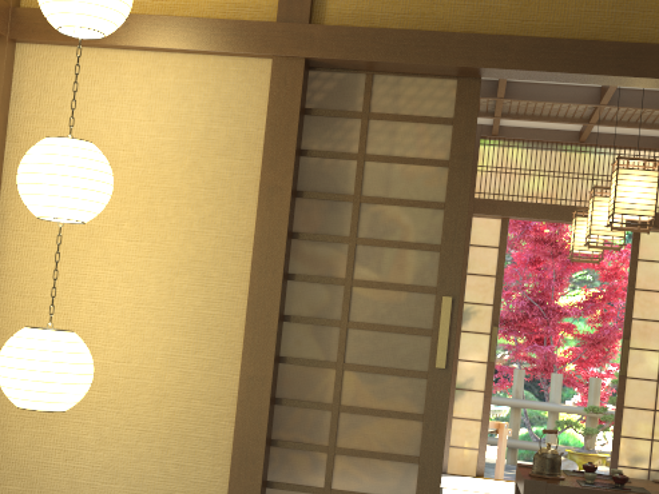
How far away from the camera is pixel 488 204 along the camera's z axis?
33.4ft

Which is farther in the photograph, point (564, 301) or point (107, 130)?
point (564, 301)

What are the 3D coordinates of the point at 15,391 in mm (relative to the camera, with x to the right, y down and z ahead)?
(-1145, 528, 4243)

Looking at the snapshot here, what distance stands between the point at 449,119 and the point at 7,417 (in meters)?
2.30

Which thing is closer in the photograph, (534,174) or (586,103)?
(586,103)

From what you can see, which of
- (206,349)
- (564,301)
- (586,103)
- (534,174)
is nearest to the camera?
(206,349)

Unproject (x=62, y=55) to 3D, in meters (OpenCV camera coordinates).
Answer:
(-1.17, -0.84, 5.19)

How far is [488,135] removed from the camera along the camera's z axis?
10228 millimetres

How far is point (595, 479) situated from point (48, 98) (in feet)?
14.0

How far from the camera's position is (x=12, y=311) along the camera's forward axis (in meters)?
5.12

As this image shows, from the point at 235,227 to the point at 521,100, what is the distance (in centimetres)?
421

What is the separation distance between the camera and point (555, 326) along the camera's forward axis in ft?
42.9

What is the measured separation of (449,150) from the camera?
16.7 ft

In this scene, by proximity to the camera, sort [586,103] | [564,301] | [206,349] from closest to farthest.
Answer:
[206,349] < [586,103] < [564,301]

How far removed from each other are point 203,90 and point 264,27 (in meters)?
0.37

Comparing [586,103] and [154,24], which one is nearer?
[154,24]

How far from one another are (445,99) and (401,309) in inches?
35.9

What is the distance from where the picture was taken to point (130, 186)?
5.11 metres

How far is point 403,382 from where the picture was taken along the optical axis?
5.03 m

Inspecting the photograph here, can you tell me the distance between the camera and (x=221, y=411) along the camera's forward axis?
4977 millimetres

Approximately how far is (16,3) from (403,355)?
2.28 m

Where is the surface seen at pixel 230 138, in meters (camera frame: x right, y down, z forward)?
(-0.42, -0.46, 5.07)

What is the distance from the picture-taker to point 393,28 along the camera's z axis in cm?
496
